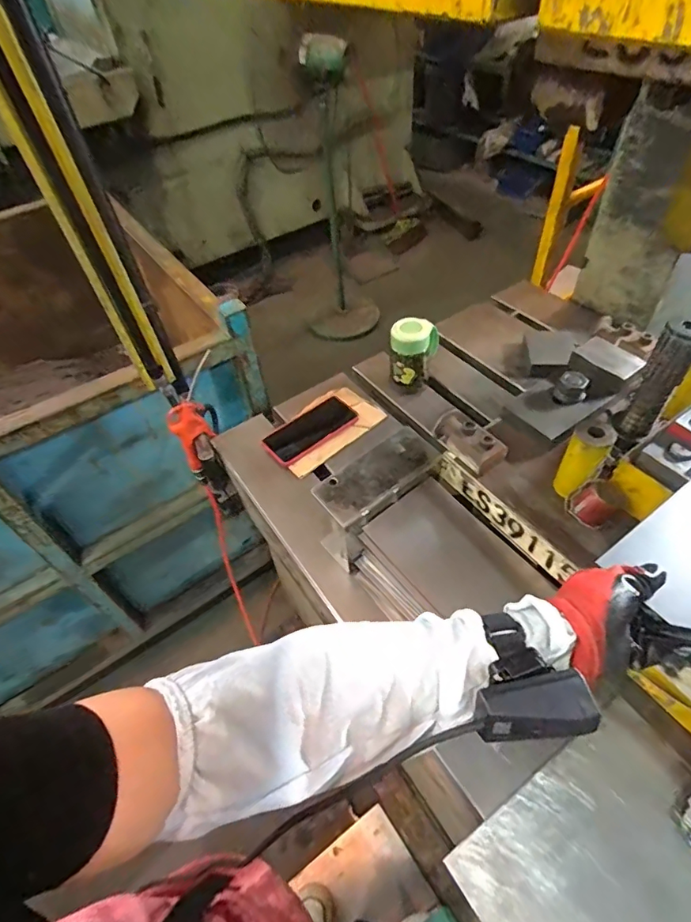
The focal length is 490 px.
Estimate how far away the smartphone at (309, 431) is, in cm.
83.3
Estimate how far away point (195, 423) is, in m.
0.836
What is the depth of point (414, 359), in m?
0.822
